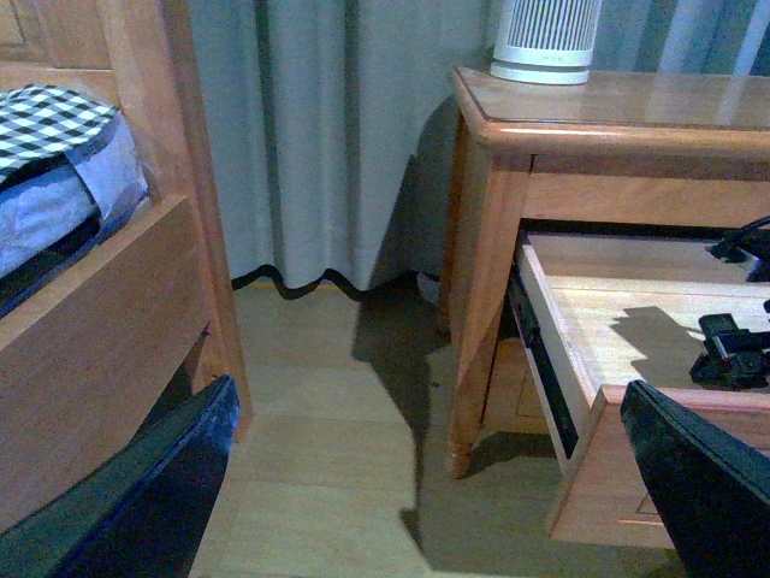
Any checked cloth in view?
Yes

